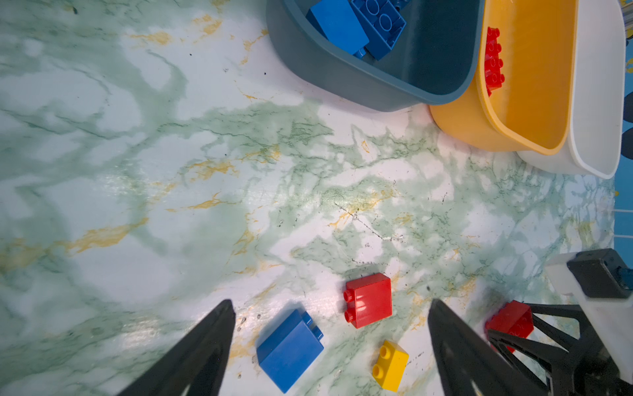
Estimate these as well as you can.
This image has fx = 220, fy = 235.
Question: Imagine looking back at the camera from the far side of the scene. Would the yellow brick located at 390,366 be on your left or right compared to the blue brick located at 291,348?
A) left
B) right
Answer: A

Question: If you numbered the yellow brick located at 390,366 and the blue brick located at 291,348 from left to right, which would get number 1: the blue brick located at 291,348 or the yellow brick located at 390,366?
A) the yellow brick
B) the blue brick
Answer: B

Question: Would a gripper nudging the orange-yellow tub located at 515,120 straight to the image's closest side edge push it right or left?
A) right
B) left
Answer: A

